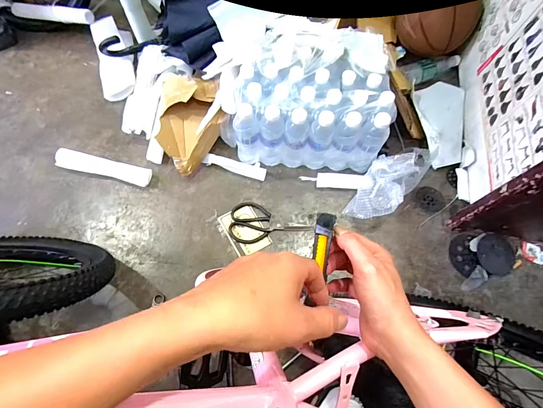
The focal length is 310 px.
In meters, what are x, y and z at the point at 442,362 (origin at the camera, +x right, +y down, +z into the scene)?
(0.148, 0.138, 0.270)

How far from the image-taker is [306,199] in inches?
33.65

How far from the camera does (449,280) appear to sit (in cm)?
77.2

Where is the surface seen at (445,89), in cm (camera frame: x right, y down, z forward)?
(55.5, -36.6, 99.1)

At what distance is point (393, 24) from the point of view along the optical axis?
101.6 centimetres

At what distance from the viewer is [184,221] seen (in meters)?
0.821

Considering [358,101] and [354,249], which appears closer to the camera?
[354,249]

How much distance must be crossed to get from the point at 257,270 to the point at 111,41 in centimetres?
93.0

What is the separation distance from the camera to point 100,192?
845mm

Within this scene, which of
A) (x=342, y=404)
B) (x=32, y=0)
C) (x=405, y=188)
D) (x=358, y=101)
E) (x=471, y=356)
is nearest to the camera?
(x=342, y=404)

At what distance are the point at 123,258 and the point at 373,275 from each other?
2.180 ft

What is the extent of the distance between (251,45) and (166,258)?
22.61 inches

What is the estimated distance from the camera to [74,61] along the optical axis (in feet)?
3.379

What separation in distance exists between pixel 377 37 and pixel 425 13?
29.3 centimetres

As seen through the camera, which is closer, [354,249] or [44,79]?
[354,249]

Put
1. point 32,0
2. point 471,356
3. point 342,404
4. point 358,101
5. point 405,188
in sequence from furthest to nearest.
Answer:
point 32,0 > point 405,188 > point 358,101 > point 471,356 > point 342,404

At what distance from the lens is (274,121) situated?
0.718 m

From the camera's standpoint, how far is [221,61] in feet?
2.565

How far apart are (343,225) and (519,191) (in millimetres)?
378

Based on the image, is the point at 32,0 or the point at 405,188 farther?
the point at 32,0

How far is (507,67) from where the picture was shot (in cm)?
77.3

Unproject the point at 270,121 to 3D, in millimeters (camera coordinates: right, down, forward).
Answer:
(-3, -190, 717)

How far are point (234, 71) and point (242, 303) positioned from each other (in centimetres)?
70.1
